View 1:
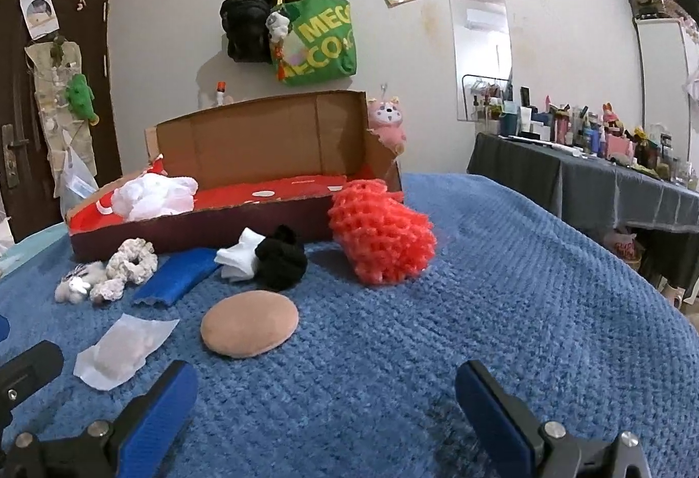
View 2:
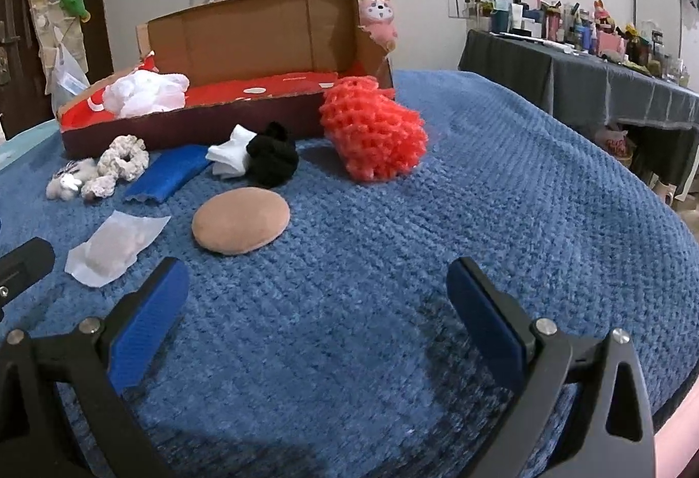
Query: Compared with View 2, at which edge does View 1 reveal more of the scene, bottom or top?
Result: top
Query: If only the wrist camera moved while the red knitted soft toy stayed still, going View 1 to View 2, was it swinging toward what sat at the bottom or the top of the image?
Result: the bottom
